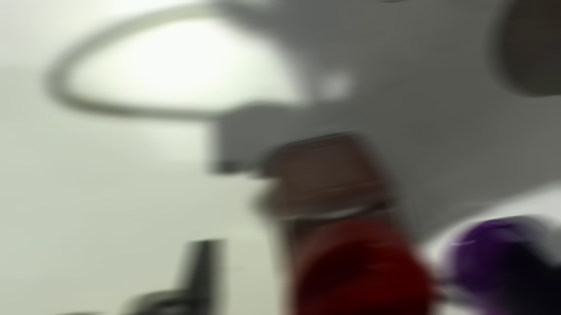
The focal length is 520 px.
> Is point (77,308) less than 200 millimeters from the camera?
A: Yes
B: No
B
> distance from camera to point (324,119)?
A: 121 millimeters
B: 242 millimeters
B
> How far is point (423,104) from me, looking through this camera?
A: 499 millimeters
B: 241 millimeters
B
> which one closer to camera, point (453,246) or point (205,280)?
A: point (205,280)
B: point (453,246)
A
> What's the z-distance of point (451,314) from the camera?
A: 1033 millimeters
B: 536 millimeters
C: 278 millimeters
C
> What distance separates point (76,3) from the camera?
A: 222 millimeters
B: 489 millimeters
A
